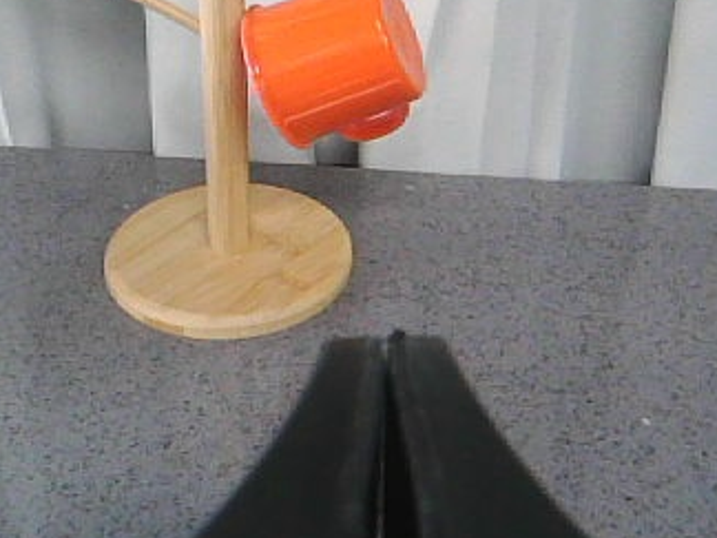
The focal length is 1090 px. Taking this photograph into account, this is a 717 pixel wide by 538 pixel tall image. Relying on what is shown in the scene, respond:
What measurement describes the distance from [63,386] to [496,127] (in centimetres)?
29.8

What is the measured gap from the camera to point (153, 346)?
0.54 metres

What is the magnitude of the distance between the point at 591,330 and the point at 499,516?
0.49m

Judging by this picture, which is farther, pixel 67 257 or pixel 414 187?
pixel 414 187

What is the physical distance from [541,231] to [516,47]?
0.11m

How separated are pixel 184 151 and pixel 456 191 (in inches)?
7.01

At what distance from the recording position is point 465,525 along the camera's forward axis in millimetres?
78

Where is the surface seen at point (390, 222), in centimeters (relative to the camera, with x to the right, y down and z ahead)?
(1.9, -2.7, 63.2)

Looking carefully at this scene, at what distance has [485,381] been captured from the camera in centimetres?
52.5

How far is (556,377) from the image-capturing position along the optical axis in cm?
52.9

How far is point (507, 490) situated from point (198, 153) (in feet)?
2.07

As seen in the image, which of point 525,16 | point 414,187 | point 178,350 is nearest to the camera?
point 178,350

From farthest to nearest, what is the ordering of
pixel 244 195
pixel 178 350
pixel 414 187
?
pixel 414 187 → pixel 244 195 → pixel 178 350

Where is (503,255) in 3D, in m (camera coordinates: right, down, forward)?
(0.081, -0.007, 0.608)

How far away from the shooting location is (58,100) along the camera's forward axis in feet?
2.32

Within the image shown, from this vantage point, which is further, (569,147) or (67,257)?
(569,147)

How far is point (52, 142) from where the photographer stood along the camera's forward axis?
28.19 inches

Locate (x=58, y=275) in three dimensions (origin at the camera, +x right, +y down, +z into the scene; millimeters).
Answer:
(-158, 3, 584)

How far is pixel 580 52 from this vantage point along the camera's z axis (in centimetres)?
63.8

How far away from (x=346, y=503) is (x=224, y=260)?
0.50m

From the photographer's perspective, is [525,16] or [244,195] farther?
[525,16]

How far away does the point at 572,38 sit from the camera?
62.8 centimetres

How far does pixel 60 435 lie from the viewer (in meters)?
0.49
